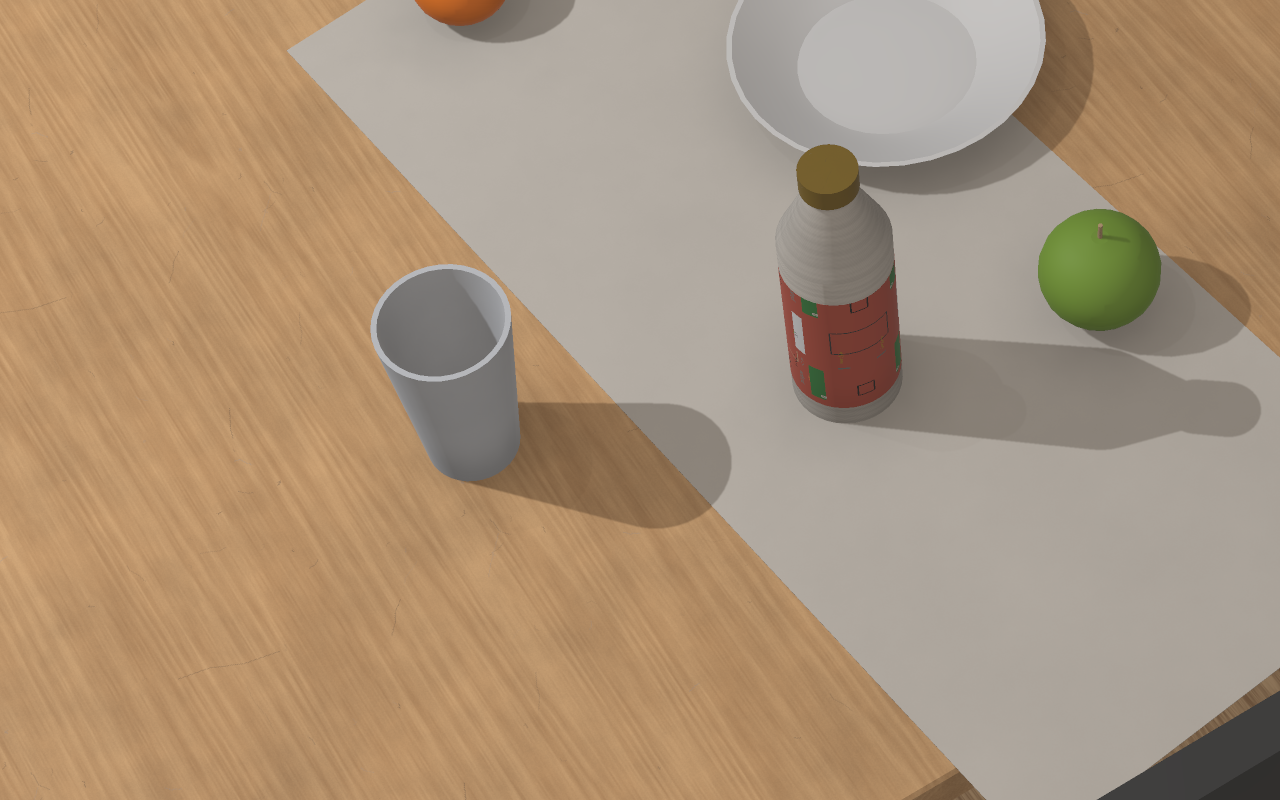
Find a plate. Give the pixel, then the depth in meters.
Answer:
[884,71], 1.824 meters

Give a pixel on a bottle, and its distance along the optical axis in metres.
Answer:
(839,291), 1.605 metres

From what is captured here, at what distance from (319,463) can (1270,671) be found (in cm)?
50.4

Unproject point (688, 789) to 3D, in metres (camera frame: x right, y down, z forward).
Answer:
(0.024, 0.190, 1.600)

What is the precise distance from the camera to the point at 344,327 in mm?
1773

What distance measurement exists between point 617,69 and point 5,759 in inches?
20.47

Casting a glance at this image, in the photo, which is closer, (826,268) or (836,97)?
(826,268)

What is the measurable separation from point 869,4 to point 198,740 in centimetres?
56.8

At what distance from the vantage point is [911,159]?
1763mm

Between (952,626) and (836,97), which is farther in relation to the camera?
(836,97)

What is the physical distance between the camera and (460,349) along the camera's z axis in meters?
1.70

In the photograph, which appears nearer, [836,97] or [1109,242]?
[1109,242]

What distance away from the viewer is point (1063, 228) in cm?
169.4

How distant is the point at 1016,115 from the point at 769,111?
0.448ft

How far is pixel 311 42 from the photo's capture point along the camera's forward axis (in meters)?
1.89

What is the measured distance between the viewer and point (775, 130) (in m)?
1.78

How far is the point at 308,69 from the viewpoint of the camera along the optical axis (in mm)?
1875

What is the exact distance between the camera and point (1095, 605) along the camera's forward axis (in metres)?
1.63

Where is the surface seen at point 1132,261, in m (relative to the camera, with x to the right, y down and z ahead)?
(0.252, -0.071, 1.677)
